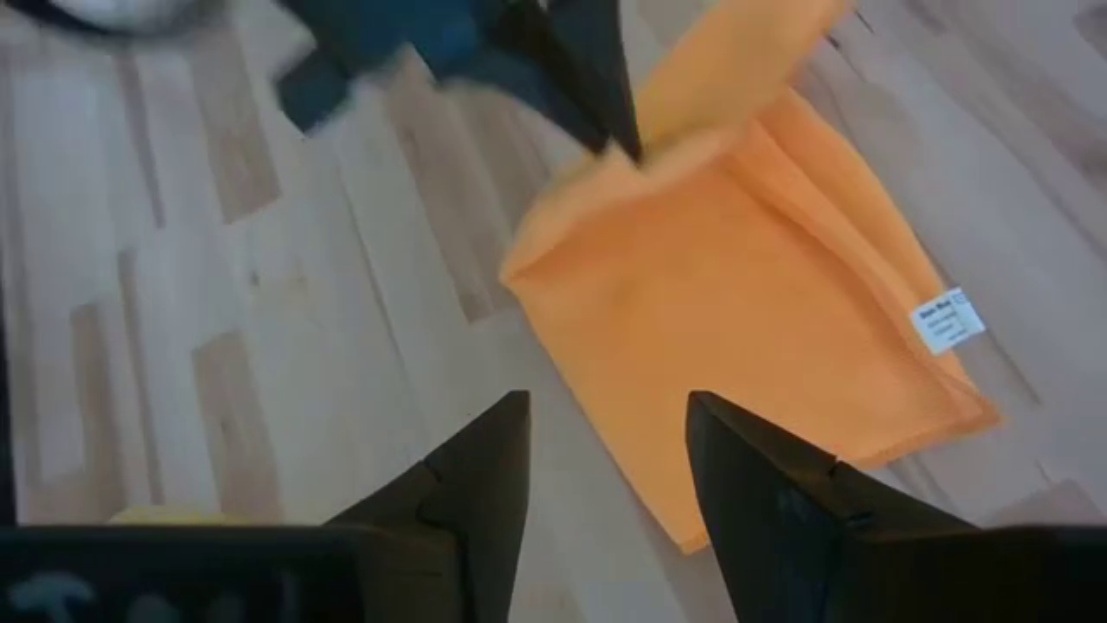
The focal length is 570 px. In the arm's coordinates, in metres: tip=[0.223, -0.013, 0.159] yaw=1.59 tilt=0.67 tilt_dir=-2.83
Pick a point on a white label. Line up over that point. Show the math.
White label: at (943, 319)
Spot straight below the gripper: (657, 450)
Error right in the picture ≈ 0.131 m
Error up in the picture ≈ 0.055 m
Picture right, in the arm's axes = (cos(yaw), sin(yaw)) = (cos(1.59), sin(1.59)) = (-0.019, 1.000)
Picture up, in the arm's axes = (-sin(yaw), cos(yaw)) = (-1.000, -0.019)
Move = error right × picture right + error up × picture up = 0.131 × (-0.019, 1.000) + 0.055 × (-1.000, -0.019) = (-0.057, 0.130) m
New position = tip + move = (0.223, -0.013) + (-0.057, 0.130) = (0.166, 0.117) m
Length of the move = √((-0.057)² + 0.130²) = 0.142 m
Already lined up (within 0.02 m)? 0.142 ≥ 0.02, so no
